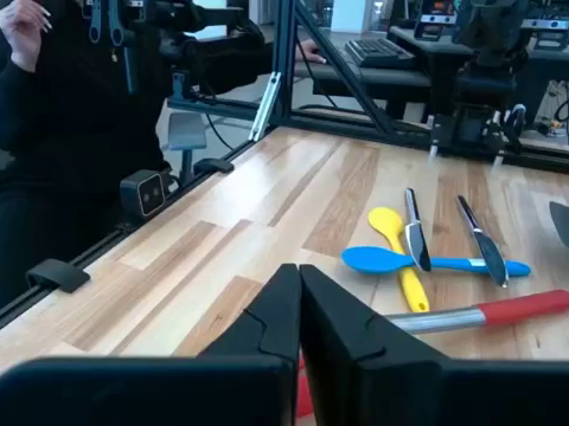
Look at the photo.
**please estimate depth for the spot at pixel (331, 382)
Answer in mm. Answer in a sentence.**
From the viewpoint of this photo, the spot at pixel (331, 382) is 71 millimetres away.

**does the spot at pixel (466, 55) exceed 500 millimetres in distance from the camera
Return a boolean.**
true

**Does the camera see the spot at pixel (506, 218) at a greater distance than the spot at pixel (177, 105)? Return a boolean.**
false

**Guess how far the spot at pixel (339, 194) is from the lens. Answer in mm. Answer in a sentence.**
The z-distance from the camera to the spot at pixel (339, 194) is 558 millimetres.

**If I'm looking through this camera, how far away is the spot at pixel (383, 207) in mm? Answer in a sentence.**
The spot at pixel (383, 207) appears at a camera distance of 534 millimetres.

**Tell me if the spot at pixel (461, 126) is nearer to the camera than 550 millimetres. Return a boolean.**
false

**How far off is the spot at pixel (339, 194) from the spot at pixel (506, 218) in mm? Answer in a sentence.**
The Euclidean distance from the spot at pixel (506, 218) to the spot at pixel (339, 194) measures 222 millimetres.

**What is the Euclidean distance between the spot at pixel (461, 126) and the spot at pixel (383, 207) in mm? Answer in a sentence.**
The spot at pixel (383, 207) lies at a distance from the spot at pixel (461, 126) of about 288 millimetres.

